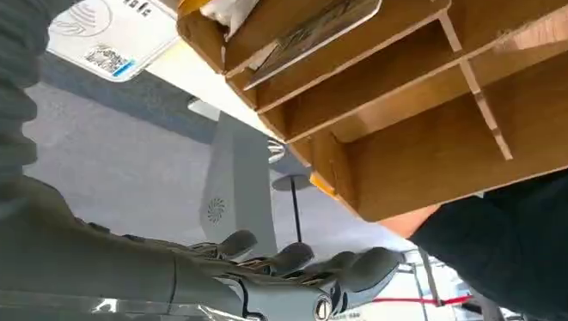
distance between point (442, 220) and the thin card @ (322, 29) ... 51.0 centimeters.
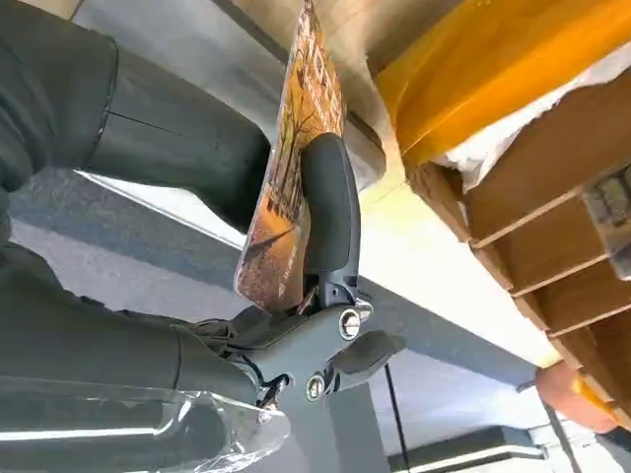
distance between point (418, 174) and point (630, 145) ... 5.7 centimeters.
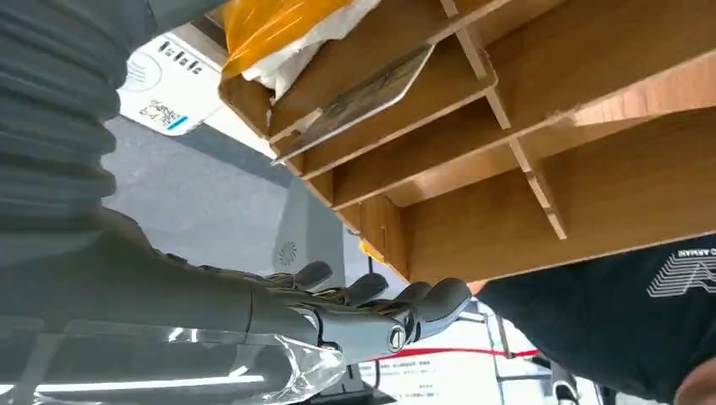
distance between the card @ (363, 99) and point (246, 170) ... 172.7 centimeters.
